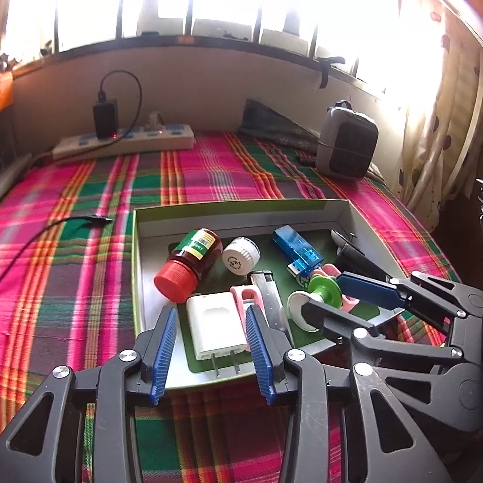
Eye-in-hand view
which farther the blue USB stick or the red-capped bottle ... blue USB stick
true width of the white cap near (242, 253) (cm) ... 3.0
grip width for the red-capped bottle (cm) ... 2.9
